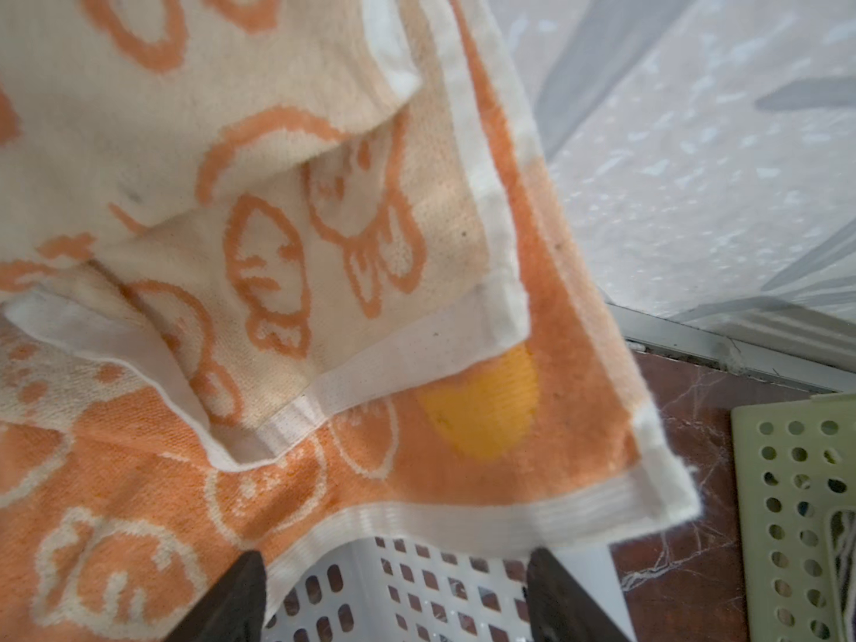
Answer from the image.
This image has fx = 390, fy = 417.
Q1. Relative to my gripper, is the green basket seen at (821, 451) on the left or the right?
A1. Right.

Q2. What's the distance from the claw tips to the white basket seen at (401, 619)? [millimeters]
A2. 69mm.

Q3. Self-check: in my camera frame, up or down to aim at the orange-and-cream bunny towel seen at (221, 310)?
A3. Up.

Q4. How far do the fingertips need to slide left or right to match up with the orange-and-cream bunny towel seen at (221, 310)? [millimeters]
A4. 66mm to the left.

